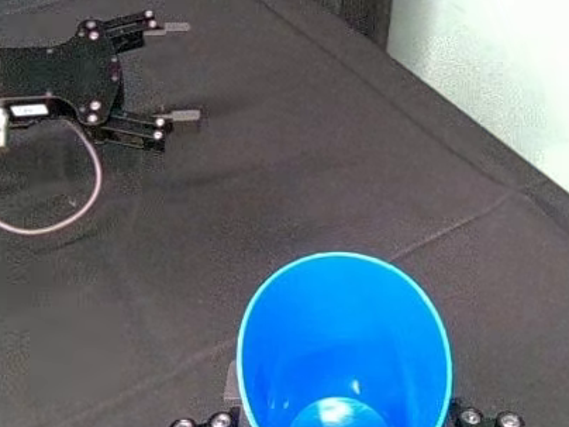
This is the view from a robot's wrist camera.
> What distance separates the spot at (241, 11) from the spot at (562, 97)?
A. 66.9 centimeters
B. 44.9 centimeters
B
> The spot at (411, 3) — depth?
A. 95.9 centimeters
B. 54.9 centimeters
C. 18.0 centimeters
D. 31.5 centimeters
A
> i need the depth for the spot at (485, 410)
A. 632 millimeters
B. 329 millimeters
B
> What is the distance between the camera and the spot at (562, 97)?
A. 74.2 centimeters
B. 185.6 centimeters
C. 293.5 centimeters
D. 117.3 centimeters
A
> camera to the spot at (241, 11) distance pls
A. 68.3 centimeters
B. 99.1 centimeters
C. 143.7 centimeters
A
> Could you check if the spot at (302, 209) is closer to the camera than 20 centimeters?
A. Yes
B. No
B
